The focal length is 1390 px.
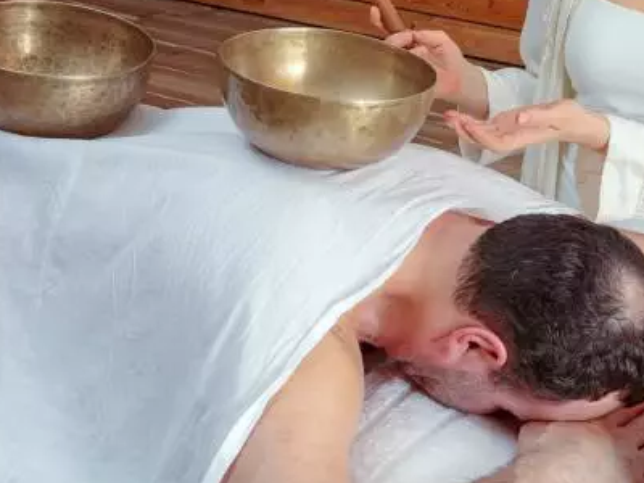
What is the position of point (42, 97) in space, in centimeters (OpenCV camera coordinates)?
(-33, -17, 165)

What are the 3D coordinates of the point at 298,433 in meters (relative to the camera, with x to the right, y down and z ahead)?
(-0.02, 0.18, 1.33)

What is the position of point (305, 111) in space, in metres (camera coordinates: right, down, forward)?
(-0.02, -0.14, 1.53)

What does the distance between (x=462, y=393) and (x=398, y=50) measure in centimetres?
48

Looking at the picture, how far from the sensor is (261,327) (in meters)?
1.40

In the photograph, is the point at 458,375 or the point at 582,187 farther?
the point at 582,187

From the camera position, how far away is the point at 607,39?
6.78 feet

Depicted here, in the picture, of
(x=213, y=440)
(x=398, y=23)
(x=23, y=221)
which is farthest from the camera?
(x=398, y=23)

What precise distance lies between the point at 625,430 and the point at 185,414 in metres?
0.49

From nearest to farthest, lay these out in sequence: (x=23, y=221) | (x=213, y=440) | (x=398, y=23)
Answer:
1. (x=213, y=440)
2. (x=23, y=221)
3. (x=398, y=23)

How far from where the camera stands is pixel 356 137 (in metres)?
1.54

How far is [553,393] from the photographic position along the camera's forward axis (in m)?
1.44

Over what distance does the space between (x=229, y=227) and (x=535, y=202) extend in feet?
1.47

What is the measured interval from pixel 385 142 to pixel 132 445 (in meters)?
0.43

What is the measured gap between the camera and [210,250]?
4.84 ft

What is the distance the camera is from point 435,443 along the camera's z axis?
1.53 meters

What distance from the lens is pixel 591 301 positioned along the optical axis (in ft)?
4.62

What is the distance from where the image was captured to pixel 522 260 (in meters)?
1.45

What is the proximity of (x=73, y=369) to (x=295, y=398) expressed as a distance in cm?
32

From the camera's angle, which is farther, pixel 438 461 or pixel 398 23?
pixel 398 23

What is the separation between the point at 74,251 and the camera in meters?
1.57

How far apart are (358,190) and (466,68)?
612 millimetres
